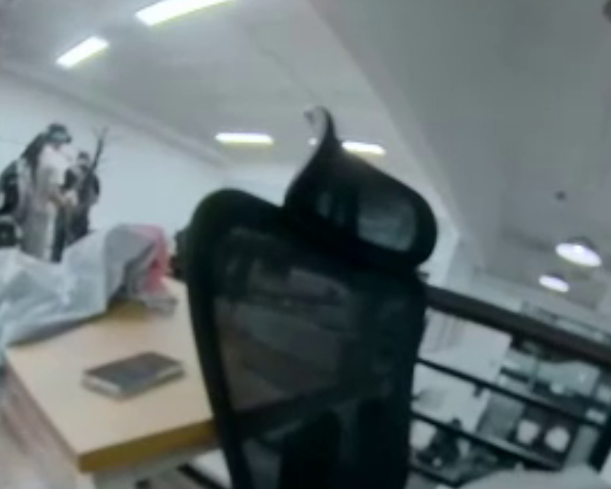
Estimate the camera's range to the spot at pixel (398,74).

212.7 cm

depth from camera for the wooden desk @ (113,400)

37.8 cm

